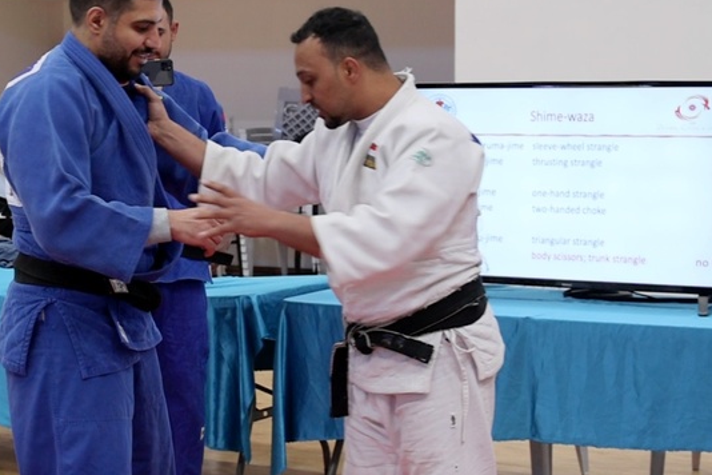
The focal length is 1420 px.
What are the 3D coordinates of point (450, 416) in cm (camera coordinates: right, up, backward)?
(18, -34, -270)

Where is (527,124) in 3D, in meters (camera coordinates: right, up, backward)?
(0.55, 0.36, -4.57)

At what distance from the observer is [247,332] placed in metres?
4.49

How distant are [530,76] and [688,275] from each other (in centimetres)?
343

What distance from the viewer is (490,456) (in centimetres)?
276

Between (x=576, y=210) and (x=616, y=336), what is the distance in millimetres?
607

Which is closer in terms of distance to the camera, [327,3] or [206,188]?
[206,188]

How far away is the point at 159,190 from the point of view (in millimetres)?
3160

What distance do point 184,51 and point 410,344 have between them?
9.00 meters

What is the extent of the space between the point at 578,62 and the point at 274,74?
3.89 meters

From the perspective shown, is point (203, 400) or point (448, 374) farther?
point (203, 400)

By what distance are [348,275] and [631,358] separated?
1.61m

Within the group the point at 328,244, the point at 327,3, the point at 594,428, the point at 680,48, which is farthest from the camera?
the point at 327,3

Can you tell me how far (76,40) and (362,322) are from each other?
81cm

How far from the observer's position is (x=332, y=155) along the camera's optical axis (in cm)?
283

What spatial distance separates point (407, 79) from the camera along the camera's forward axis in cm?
281

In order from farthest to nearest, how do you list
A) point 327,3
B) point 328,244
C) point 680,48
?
point 327,3
point 680,48
point 328,244

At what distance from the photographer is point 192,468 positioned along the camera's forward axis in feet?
14.5

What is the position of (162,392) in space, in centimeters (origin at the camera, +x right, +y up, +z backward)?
(-42, -34, -310)

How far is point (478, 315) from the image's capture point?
110 inches

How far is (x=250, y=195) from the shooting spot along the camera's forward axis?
2.98 m

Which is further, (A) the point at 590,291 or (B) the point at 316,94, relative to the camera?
(A) the point at 590,291

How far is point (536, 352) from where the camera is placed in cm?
411
